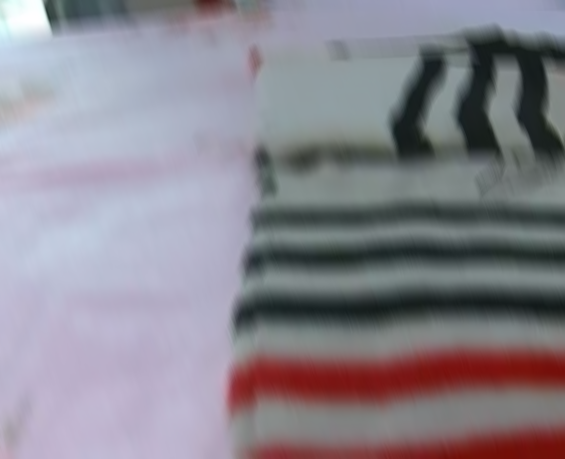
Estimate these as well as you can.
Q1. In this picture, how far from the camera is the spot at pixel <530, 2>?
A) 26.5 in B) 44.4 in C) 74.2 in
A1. A

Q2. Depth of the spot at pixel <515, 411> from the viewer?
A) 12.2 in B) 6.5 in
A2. B

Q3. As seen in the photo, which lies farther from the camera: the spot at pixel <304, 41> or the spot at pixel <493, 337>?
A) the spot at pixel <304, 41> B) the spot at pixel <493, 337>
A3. A

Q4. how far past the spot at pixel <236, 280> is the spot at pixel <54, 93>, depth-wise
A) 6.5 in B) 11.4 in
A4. B

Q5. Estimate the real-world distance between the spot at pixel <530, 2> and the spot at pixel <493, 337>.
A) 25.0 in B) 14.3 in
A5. A

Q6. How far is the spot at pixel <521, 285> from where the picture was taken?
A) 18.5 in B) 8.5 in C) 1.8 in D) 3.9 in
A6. B

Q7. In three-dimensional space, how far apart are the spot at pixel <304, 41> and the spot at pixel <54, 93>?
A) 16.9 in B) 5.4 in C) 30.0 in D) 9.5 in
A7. D

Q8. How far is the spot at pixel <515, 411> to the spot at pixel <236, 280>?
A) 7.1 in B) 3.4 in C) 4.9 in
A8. C

